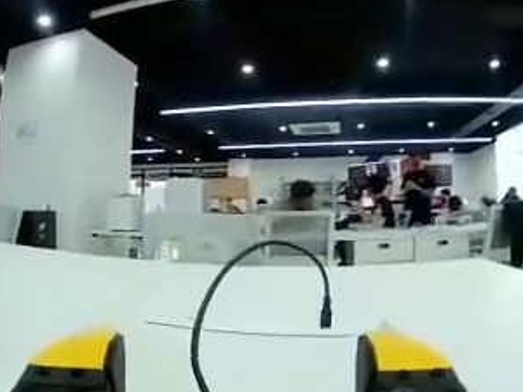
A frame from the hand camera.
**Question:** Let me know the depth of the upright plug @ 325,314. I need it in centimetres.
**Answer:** 48.1 cm

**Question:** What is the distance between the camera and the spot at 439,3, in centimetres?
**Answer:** 300.0 cm

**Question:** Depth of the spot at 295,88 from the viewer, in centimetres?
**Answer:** 505.9 cm

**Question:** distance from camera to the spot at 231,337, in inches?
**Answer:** 18.3 in

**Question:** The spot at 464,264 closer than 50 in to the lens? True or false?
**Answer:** true

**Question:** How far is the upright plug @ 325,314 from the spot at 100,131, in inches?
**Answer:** 120.9 in

